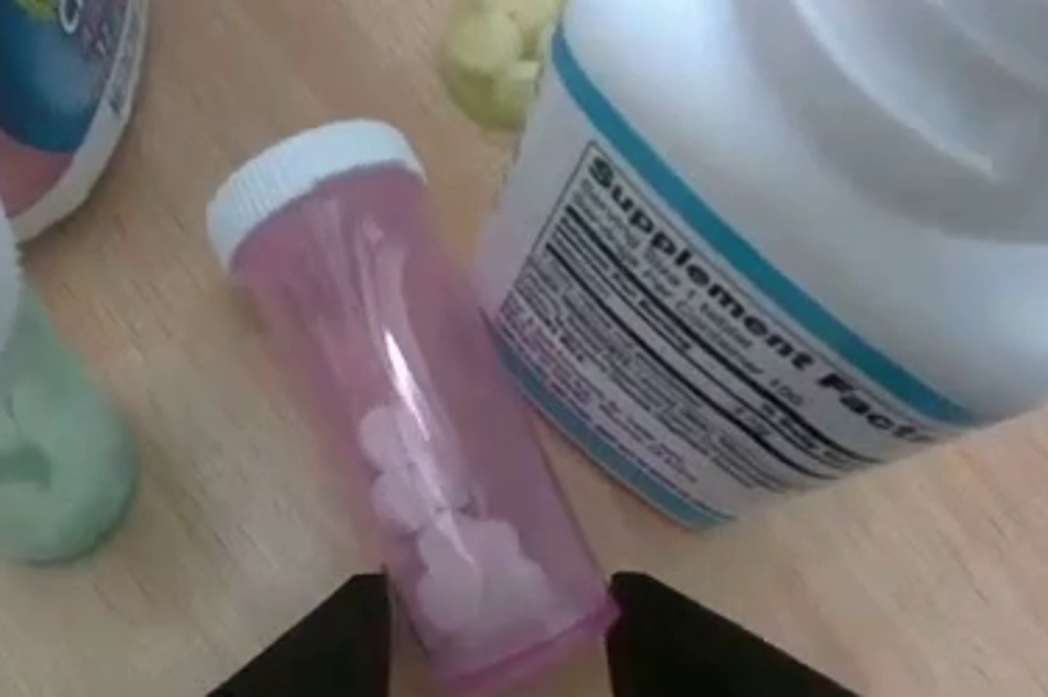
Question: Length of the pink bottle at pixel [347, 274] (longest side)?
Answer: 0.065 m

Question: To grasp the pink bottle at pixel [347, 274], what opening width is needed?
Answer: 0.021 m

Question: What's the z-distance of the pink bottle at pixel [347, 274] from the camera?
Answer: 0.101 m

